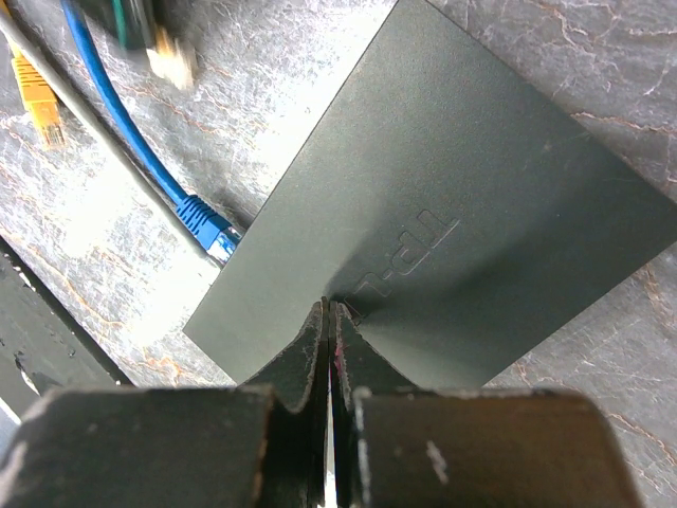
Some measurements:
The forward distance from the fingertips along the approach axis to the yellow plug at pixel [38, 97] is 104 mm.
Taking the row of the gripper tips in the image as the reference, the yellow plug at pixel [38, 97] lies above it.
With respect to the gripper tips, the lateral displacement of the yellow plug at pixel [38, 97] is 140 mm left.
